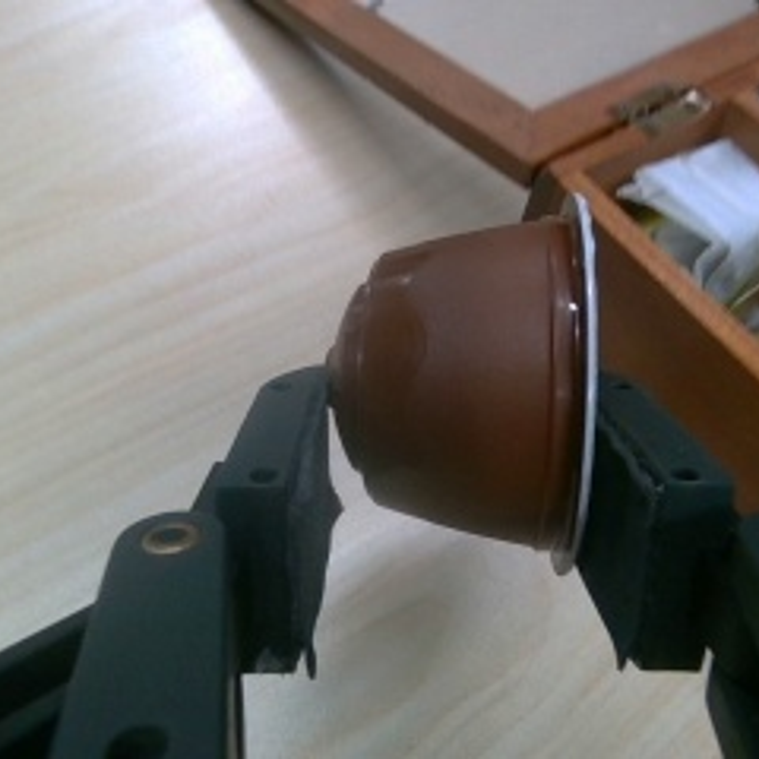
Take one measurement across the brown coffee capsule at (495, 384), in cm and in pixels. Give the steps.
Actual size ≈ 3.6 cm
Endpoints: (330, 384), (596, 384)
Size in pixels = 596 − 330 = 266 px
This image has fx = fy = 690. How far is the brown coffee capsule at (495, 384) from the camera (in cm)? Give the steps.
Depth = focal length × actual size ÷ size in pixels = 690 × 3.6 ÷ 266 = 9.3 cm
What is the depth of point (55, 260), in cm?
20.2
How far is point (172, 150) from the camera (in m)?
0.227
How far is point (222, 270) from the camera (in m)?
0.205
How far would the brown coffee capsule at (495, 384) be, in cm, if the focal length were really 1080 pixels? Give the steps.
Depth = focal length × actual size ÷ size in pixels = 1080 × 3.6 ÷ 266 = 14.6 cm
